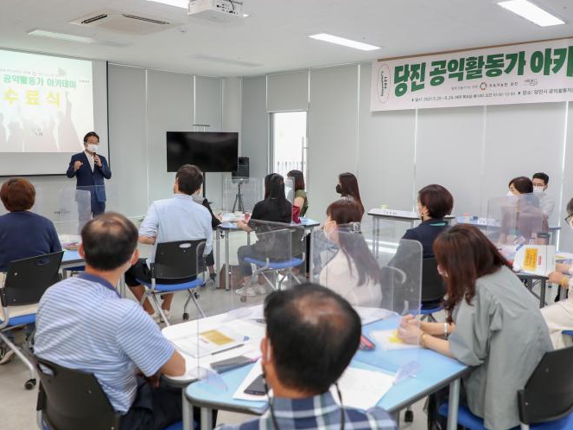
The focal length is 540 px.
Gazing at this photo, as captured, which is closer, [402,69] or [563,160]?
[563,160]

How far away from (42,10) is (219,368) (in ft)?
16.4

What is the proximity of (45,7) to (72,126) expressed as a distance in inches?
123

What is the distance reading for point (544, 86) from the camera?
669 cm

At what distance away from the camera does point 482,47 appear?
7141 millimetres

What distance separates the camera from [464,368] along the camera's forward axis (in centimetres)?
199

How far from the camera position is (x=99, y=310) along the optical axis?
1754 mm

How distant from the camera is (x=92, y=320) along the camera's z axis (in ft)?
5.75

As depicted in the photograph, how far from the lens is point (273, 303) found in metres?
1.16

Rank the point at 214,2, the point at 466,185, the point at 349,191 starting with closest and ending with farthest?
the point at 214,2
the point at 349,191
the point at 466,185

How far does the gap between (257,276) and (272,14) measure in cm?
379

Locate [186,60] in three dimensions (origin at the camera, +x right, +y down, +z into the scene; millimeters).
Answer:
(-1568, -2419, 8465)

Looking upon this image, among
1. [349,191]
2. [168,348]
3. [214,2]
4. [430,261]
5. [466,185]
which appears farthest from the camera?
[466,185]

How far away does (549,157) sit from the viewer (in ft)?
22.4

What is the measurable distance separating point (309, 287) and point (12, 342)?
3.50m

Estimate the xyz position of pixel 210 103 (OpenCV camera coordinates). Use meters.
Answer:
(-1.48, -2.16, 10.49)

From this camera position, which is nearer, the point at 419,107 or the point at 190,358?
the point at 190,358

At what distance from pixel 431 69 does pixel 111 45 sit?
4.47 m

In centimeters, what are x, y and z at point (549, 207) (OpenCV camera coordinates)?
(290, -9, 592)

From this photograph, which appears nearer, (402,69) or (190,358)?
(190,358)

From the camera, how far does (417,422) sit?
305 centimetres

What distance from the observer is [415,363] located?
1983 mm

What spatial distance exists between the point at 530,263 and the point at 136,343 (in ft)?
9.55
